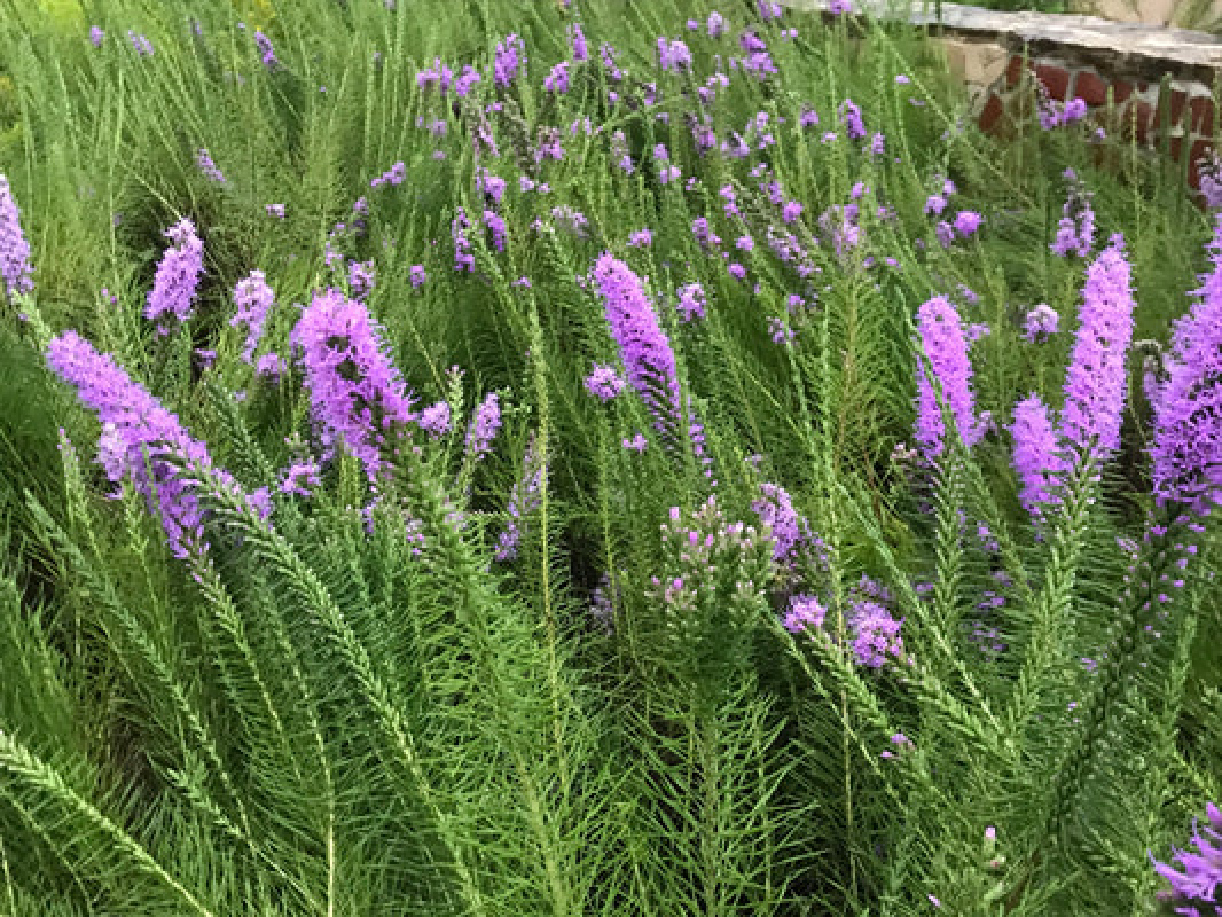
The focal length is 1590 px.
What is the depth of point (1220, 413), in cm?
65.2
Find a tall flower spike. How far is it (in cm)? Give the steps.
Location: (1099, 356)
Endpoints: (1087, 448), (1115, 237)
Span in the image = sqrt((1115 - 1087)^2 + (448 - 237)^2) = 213 px
True span ≈ 12.5 cm
Distance from the camera = focal length * true span / span in the image = 1590 * 12.5 / 213 = 93.3 cm
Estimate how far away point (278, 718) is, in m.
0.872
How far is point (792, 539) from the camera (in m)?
0.988
